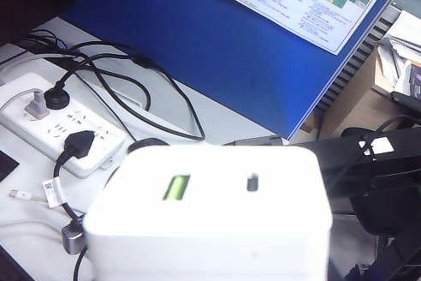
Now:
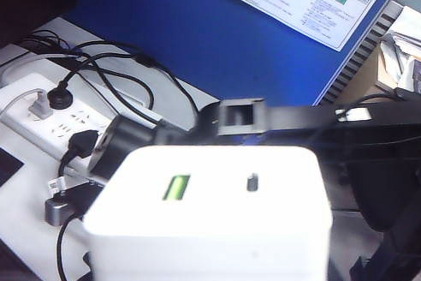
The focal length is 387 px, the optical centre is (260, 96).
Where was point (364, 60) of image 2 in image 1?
[361, 64]
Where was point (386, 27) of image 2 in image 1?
[383, 31]
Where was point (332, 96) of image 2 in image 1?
[329, 99]
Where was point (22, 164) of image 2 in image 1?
[17, 163]
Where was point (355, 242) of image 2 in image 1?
[350, 246]
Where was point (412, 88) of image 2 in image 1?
[408, 92]
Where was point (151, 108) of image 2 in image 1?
[147, 109]
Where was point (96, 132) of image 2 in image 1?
[92, 133]
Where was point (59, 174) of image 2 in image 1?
[54, 174]
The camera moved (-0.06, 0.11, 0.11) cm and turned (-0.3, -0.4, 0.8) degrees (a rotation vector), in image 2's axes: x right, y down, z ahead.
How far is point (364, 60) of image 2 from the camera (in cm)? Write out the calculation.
Same point in image 1: (361, 64)
Lens distortion: small
Corrected for the turn = (361, 64) rotated by (0.3, 0.4, -0.8) degrees = (363, 60)
Shift in x = 363 - 364 = -1 px, too small to triangulate
Depth by eye ≈ 203.7 cm
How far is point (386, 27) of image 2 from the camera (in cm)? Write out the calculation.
Same point in image 1: (383, 31)
Lens distortion: small
Corrected for the turn = (383, 31) rotated by (0.3, 0.4, -0.8) degrees = (385, 27)
Shift in x = 385 - 386 = -1 px, too small to triangulate
Depth by eye ≈ 193.6 cm
